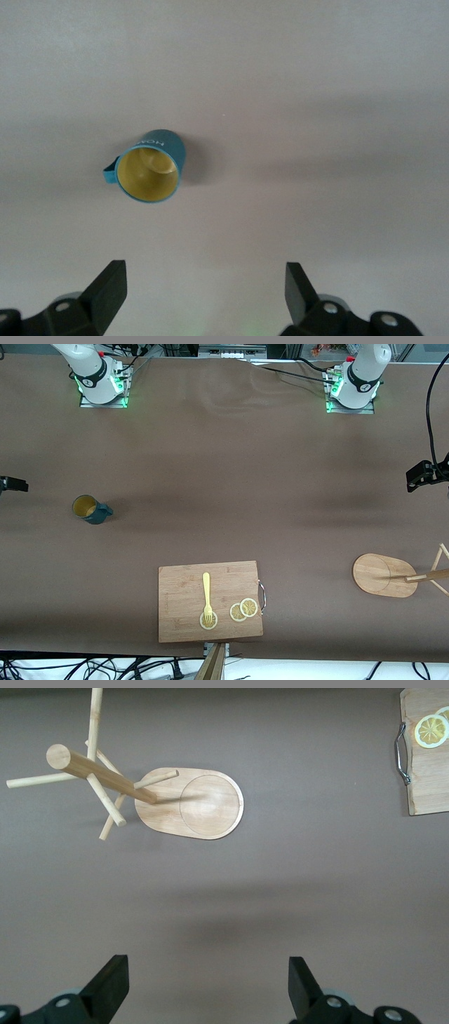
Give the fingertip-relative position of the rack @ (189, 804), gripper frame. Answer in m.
0.064 meters to the left; 0.137 meters up; 0.390 meters forward

